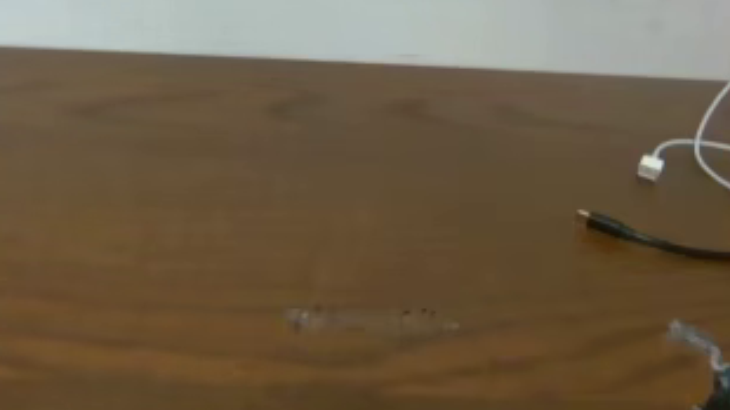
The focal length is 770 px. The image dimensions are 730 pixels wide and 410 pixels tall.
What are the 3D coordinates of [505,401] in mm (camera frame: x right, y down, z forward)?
(59, 83, 334)

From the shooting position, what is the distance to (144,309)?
35.8cm

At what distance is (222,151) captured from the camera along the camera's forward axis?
48.5cm

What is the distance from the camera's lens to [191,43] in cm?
60.3

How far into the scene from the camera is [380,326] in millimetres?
366

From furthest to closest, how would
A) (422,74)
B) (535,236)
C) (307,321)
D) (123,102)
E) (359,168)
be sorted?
(422,74) → (123,102) → (359,168) → (535,236) → (307,321)

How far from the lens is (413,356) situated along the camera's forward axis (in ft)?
1.15

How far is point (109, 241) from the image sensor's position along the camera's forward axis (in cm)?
39.7

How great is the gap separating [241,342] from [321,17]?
1.082ft

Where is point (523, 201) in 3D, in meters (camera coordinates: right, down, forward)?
(0.094, -0.003, 0.468)

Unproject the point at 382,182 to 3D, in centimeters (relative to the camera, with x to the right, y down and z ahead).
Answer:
(1.0, -1.4, 47.2)

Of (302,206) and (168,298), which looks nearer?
(168,298)

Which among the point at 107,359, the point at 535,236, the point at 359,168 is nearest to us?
the point at 107,359

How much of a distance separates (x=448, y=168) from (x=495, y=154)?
4.0 cm

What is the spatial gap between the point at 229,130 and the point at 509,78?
24.0 centimetres

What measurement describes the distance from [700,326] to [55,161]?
1.218 ft

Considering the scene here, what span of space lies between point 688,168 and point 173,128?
34.3 cm

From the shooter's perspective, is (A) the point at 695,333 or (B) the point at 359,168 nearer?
(A) the point at 695,333

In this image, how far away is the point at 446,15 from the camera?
1.988 feet

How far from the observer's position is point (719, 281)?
0.42 metres

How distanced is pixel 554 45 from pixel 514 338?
1.090 feet

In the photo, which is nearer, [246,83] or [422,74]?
[246,83]

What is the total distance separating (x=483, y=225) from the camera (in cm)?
44.5
